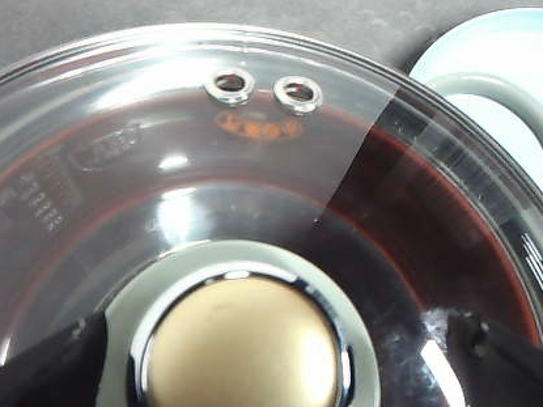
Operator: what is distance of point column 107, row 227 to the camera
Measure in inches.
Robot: about 6.8 inches
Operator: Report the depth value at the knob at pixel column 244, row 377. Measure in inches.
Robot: about 4.6 inches
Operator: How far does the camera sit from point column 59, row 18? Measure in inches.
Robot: about 14.2 inches
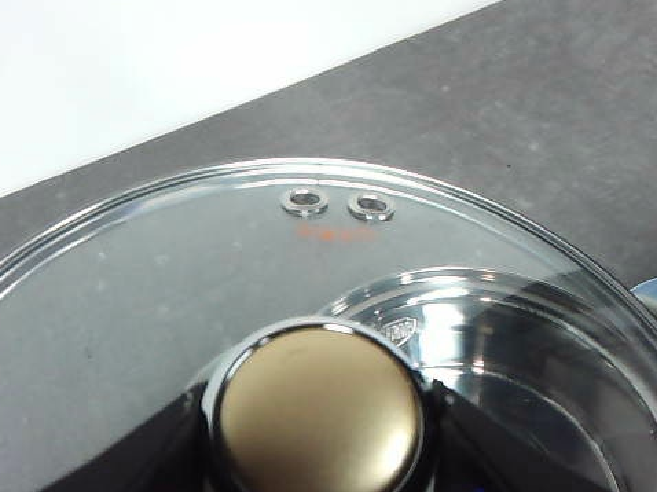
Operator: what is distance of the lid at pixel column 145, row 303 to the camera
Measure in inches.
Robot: about 6.5 inches
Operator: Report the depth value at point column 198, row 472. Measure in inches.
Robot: about 4.4 inches
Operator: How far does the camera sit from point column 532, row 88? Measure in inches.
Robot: about 30.0 inches
